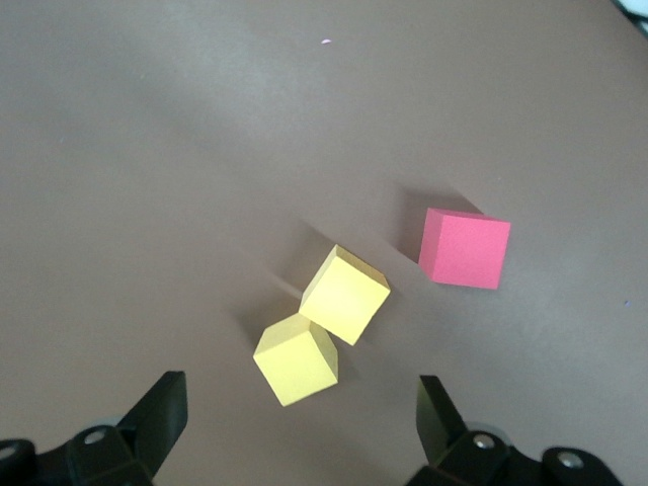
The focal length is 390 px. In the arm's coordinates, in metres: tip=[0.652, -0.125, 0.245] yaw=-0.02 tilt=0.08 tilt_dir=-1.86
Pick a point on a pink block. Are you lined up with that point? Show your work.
Pink block: pixel (464, 243)
Where the gripper would land: (320, 280)
Error right in the picture ≈ 0.126 m
Error up in the picture ≈ 0.033 m
Picture right, in the arm's axes = (cos(yaw), sin(yaw)) = (cos(-0.02), sin(-0.02)) = (1.000, -0.020)
Picture up, in the arm's axes = (-sin(yaw), cos(yaw)) = (0.020, 1.000)
Move = error right × picture right + error up × picture up = 0.126 × (1.000, -0.020) + 0.033 × (0.020, 1.000) = (0.127, 0.030) m
Goal = tip + move = (0.652, -0.125) + (0.127, 0.030) = (0.779, -0.095) m
Distance to move = √(0.127² + 0.030²) = 0.130 m
Lined up (within 0.02 m)? 0.130 ≥ 0.02, so no
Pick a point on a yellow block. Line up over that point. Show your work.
Yellow block: pixel (296, 354)
Where the gripper would land: (320, 280)
Error right in the picture ≈ -0.025 m
Error up in the picture ≈ -0.071 m
Picture right, in the arm's axes = (cos(yaw), sin(yaw)) = (cos(-0.02), sin(-0.02)) = (1.000, -0.020)
Picture up, in the arm's axes = (-sin(yaw), cos(yaw)) = (0.020, 1.000)
Move = error right × picture right + error up × picture up = -0.025 × (1.000, -0.020) + (-0.071) × (0.020, 1.000) = (-0.026, -0.070) m
Goal = tip + move = (0.652, -0.125) + (-0.026, -0.070) = (0.626, -0.195) m
Distance to move = √((-0.026)² + (-0.070)²) = 0.075 m
Lined up before the move (within 0.02 m)? 0.075 ≥ 0.02, so no
